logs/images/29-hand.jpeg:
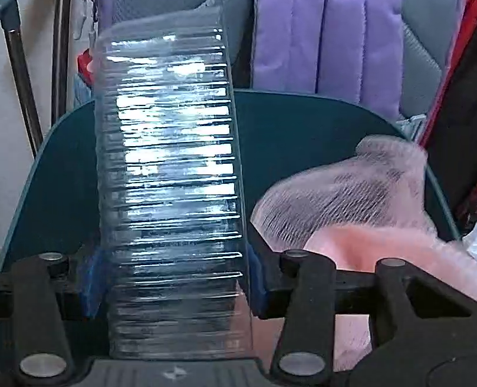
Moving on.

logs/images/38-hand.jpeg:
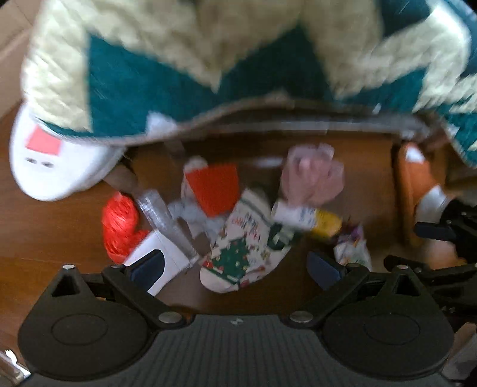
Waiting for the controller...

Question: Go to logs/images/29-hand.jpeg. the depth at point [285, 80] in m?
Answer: 0.30

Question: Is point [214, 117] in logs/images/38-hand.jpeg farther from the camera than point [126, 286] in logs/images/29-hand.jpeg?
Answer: yes

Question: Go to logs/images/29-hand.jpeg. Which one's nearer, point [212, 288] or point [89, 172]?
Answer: point [212, 288]

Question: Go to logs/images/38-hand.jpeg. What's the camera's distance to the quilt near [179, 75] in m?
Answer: 0.16

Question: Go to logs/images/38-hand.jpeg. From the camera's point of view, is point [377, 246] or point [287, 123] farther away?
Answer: point [377, 246]

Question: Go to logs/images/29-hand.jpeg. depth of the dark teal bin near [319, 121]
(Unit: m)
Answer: 0.29

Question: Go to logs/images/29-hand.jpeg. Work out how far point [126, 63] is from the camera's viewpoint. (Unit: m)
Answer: 0.14

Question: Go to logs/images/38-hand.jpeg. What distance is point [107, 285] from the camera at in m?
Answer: 0.08

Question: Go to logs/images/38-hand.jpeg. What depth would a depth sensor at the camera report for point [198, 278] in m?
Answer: 0.39

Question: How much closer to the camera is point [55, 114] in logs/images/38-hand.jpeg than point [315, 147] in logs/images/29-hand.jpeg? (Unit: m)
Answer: 0.17

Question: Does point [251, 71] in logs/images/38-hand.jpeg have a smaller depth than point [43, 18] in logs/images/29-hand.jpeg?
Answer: yes

